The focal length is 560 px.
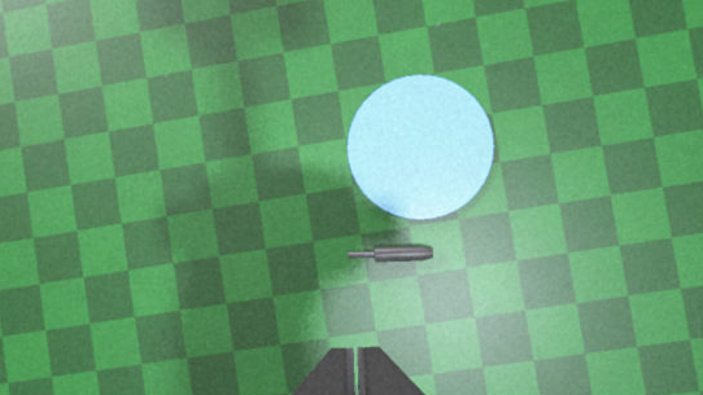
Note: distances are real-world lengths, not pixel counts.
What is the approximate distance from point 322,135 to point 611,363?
0.238 metres

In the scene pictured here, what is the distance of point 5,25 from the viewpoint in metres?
0.399

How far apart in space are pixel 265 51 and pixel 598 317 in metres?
0.281

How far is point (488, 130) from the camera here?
14.53 inches

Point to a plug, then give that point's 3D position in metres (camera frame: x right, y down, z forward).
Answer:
(396, 253), at (0.029, 0.036, 0.364)

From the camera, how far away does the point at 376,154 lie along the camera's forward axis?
1.225ft

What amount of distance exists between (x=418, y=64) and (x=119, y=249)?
24.0 cm

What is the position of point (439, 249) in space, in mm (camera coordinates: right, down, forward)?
(57, 34, 372)

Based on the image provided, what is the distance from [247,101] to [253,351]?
0.557 feet

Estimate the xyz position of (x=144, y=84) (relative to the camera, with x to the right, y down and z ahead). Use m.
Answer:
(-0.144, -0.078, 0.390)

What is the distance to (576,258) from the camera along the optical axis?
1.202 feet

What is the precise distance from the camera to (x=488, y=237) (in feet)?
1.216

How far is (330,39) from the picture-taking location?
38.2 cm

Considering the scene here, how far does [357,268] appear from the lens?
1.232ft

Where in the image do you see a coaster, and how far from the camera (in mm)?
[420, 146], 372 mm

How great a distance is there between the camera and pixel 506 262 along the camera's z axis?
36.9 cm
